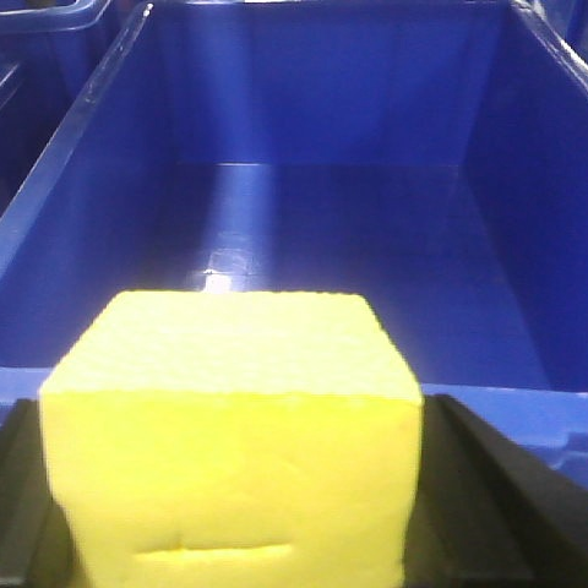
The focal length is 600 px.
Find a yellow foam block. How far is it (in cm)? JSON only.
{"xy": [230, 435], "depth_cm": 7.6}
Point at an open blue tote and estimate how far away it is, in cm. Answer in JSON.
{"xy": [331, 245], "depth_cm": 54.8}
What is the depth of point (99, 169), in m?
0.41
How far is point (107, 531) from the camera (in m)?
0.08
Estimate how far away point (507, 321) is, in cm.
46.8
